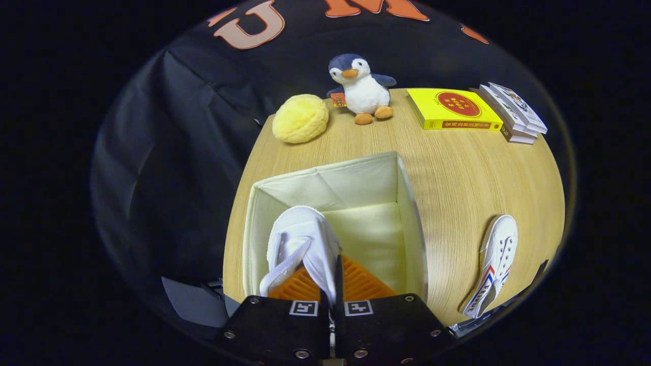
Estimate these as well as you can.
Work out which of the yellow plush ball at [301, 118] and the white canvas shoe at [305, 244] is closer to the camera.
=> The white canvas shoe
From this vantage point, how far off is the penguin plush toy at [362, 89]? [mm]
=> About 333 millimetres
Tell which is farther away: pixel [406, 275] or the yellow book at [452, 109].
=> The yellow book at [452, 109]
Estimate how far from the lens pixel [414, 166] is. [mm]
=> About 314 millimetres
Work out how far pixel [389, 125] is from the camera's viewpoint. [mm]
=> About 380 millimetres
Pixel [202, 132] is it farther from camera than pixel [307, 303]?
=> Yep
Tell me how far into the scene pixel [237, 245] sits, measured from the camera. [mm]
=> About 396 millimetres
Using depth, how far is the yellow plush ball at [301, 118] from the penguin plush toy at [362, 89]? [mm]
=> About 175 millimetres
